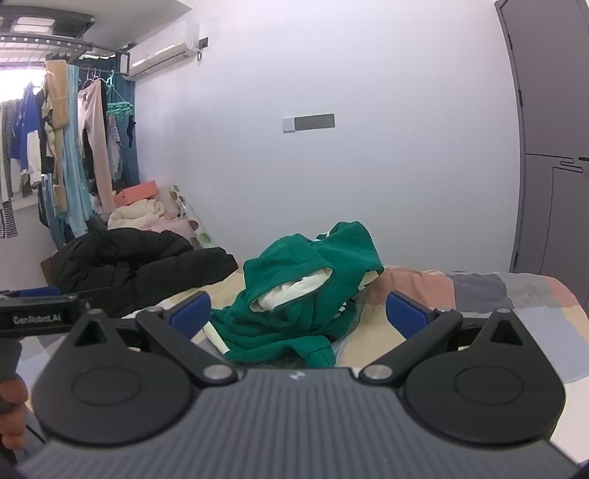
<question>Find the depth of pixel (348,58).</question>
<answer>Estimated at 1.48 m.</answer>
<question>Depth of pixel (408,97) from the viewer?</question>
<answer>Pixel (408,97) sits about 1.45 m away.</answer>
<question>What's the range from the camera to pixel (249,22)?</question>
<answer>Somewhere near 1.56 m.</answer>
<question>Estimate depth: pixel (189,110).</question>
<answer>The camera is 1.86 m from pixel (189,110).</answer>
